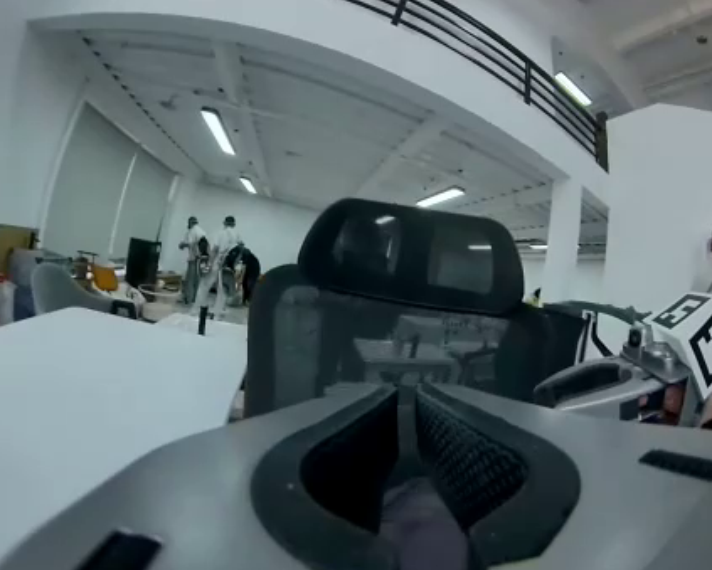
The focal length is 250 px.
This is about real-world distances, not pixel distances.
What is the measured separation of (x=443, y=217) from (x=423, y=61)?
5.774ft

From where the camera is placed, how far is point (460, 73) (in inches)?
55.89

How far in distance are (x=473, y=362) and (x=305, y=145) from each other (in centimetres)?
373.2

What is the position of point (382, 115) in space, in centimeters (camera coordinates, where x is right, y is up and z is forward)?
(21.6, 169.7, 221.5)

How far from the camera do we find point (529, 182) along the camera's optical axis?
2.679 m

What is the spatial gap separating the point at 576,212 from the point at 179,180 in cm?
653.4

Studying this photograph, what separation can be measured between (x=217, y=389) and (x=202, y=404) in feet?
0.207

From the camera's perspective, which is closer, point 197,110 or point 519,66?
point 519,66

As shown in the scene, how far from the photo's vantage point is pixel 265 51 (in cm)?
157.5

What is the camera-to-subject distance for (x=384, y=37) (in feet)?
4.142

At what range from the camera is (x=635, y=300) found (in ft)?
6.196

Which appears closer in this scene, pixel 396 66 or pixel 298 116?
pixel 396 66

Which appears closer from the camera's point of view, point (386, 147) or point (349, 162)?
point (386, 147)

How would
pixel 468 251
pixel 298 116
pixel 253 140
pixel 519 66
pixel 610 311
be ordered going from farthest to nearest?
pixel 253 140, pixel 298 116, pixel 519 66, pixel 610 311, pixel 468 251

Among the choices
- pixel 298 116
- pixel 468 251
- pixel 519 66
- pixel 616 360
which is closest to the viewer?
pixel 616 360

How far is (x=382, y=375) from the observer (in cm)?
39.4

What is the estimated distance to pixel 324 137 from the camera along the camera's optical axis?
9.716 feet

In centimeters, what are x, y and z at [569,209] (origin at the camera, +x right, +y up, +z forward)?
(213.1, 74.8, 192.8)

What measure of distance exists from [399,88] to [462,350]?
6.027 feet

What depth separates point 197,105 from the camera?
8.333 ft

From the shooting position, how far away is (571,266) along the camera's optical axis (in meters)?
1.953

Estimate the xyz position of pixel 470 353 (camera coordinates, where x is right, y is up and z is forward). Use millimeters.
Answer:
(180, -115, 377)

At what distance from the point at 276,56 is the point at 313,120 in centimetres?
99.3
